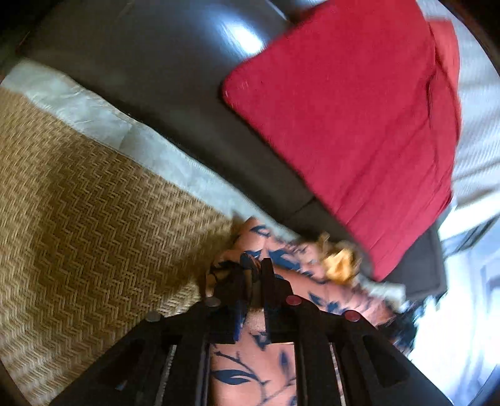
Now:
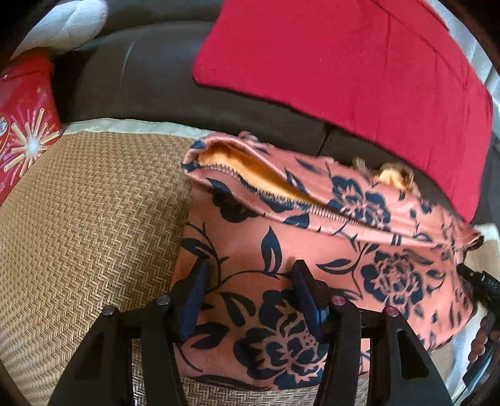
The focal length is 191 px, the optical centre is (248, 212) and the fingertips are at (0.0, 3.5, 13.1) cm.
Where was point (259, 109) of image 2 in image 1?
[273, 168]
